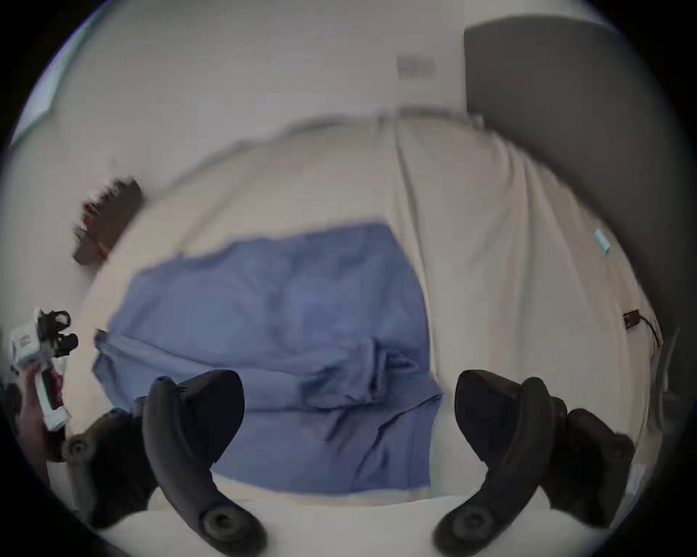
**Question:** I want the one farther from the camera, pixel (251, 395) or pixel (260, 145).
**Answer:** pixel (260, 145)

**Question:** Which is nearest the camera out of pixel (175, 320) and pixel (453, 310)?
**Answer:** pixel (453, 310)

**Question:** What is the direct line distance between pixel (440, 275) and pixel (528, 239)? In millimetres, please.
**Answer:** 166

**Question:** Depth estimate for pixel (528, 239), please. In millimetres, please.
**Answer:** 221

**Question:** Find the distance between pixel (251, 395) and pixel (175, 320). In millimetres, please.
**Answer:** 211

